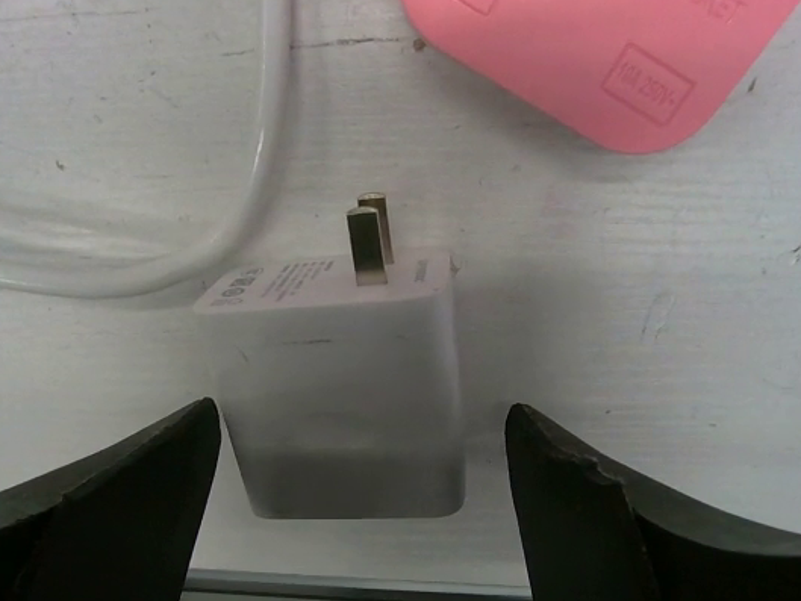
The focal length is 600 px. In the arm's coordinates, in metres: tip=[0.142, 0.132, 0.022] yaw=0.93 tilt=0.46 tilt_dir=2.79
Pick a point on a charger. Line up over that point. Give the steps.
Charger: at (333, 350)
Spot straight below the gripper: (361, 418)
Offset right in the image ≈ -0.002 m
Offset up in the image ≈ 0.028 m
Image right, in the arm's axes = (cos(yaw), sin(yaw)) = (cos(0.93), sin(0.93)) = (0.598, 0.802)
Image up, in the arm's axes = (-sin(yaw), cos(yaw)) = (-0.802, 0.598)
Move = offset right × image right + offset up × image up = -0.002 × (0.598, 0.802) + 0.028 × (-0.802, 0.598) = (-0.024, 0.015) m
Target = tip + move = (0.142, 0.132) + (-0.024, 0.015) = (0.118, 0.147) m
Length of the move = √((-0.024)² + 0.015²) = 0.028 m
Lined up already (within 0.02 m)? 0.028 ≥ 0.02, so no
